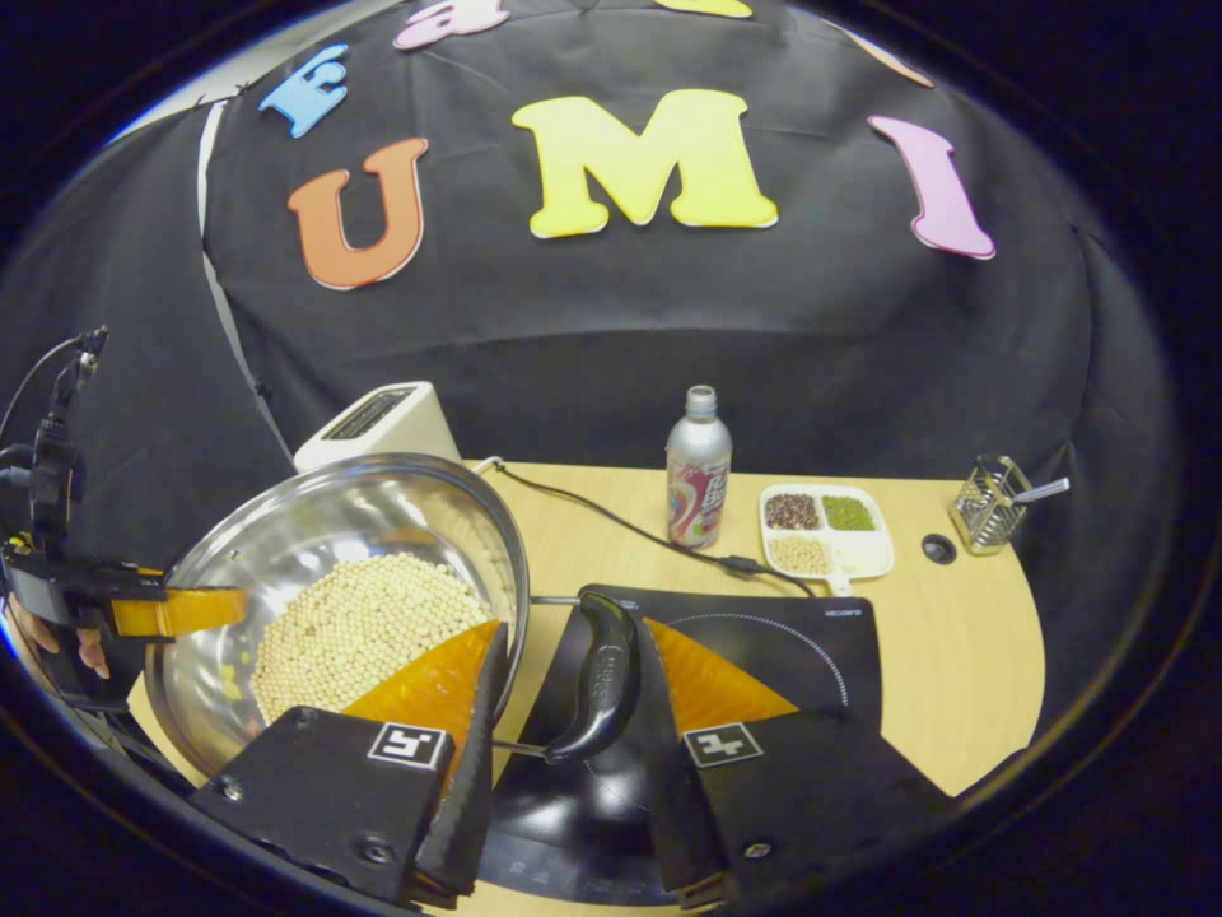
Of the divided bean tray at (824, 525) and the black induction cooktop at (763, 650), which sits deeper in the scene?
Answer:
Probably the divided bean tray.
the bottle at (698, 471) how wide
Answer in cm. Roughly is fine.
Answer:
About 6cm, judging by the image.
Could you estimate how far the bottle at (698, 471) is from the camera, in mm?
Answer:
Somewhere near 374mm.
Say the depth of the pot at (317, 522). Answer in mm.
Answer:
I'd estimate 287mm.
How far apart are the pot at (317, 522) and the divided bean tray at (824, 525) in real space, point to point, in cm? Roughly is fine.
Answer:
Close to 52cm.
